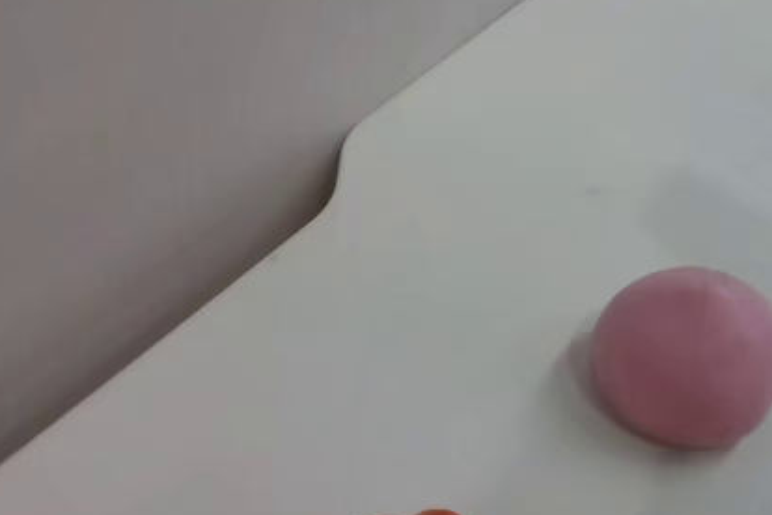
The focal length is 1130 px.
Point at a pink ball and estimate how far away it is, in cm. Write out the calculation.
Location: (689, 344)
Edge pixels: (648, 437), (728, 277)
Size in the image = √((728 − 648)² + (437 − 277)²) = 179 px
Physical size ≈ 5.9 cm
Depth = focal length × physical size ÷ size in the image = 1130 × 5.9 ÷ 179 = 37.2 cm
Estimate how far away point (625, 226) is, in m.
0.458
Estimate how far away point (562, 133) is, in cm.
49.6
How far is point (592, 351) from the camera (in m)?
0.389
